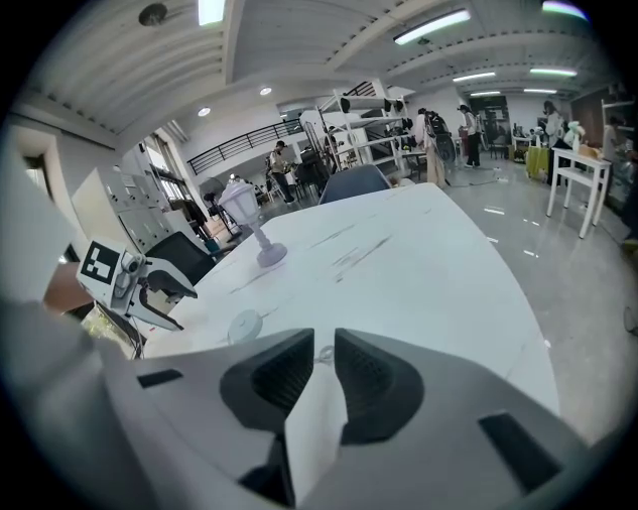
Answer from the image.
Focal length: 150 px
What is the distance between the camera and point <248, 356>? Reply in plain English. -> By my estimate, point <248, 356> is 5.4 cm from the camera.
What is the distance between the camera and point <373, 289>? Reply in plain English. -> By my estimate, point <373, 289> is 18.0 cm from the camera.
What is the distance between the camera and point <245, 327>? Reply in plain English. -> By my estimate, point <245, 327> is 20.5 cm from the camera.
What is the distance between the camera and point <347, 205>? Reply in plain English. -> By my estimate, point <347, 205> is 49.2 cm from the camera.
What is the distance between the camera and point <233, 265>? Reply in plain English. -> By my estimate, point <233, 265> is 42.9 cm from the camera.
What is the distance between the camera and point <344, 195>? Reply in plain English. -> By my estimate, point <344, 195> is 82.0 cm from the camera.
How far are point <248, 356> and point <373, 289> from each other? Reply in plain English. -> Point <373, 289> lies at a distance from point <248, 356> of about 15.9 cm.
